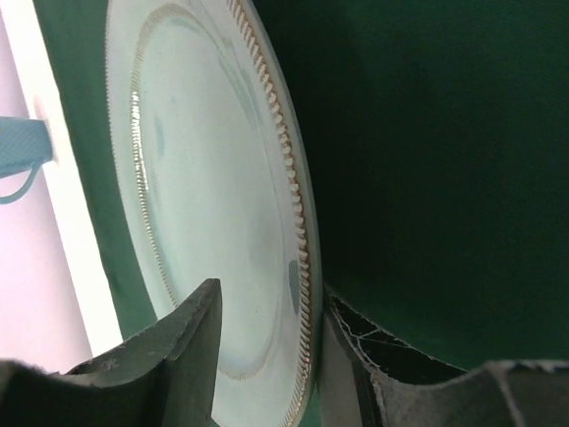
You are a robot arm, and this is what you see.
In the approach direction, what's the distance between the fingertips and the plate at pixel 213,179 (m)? Looks like 0.062m.
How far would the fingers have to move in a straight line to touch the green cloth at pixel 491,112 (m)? I estimate 0.088m.
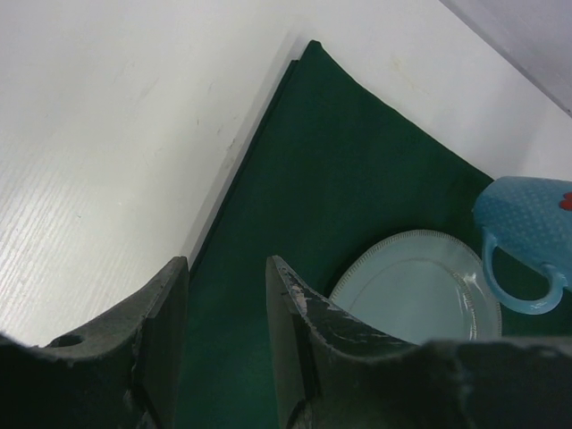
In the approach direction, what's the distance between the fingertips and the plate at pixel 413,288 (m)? Looks like 0.102m.
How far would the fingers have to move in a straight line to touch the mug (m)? I estimate 0.273m.
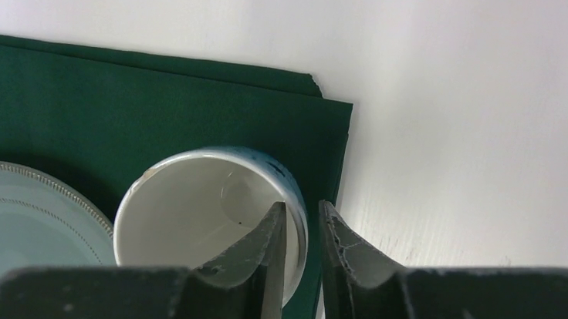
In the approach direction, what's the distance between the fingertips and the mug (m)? Looks like 0.026m.
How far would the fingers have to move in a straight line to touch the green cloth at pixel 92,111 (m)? I estimate 0.186m.
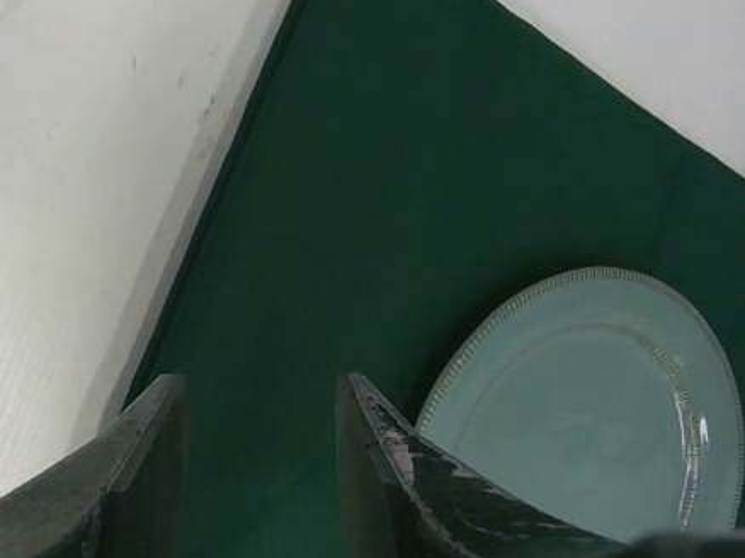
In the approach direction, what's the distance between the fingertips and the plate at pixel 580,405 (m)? Looks like 0.110m.
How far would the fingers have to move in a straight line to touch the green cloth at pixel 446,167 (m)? I estimate 0.217m.
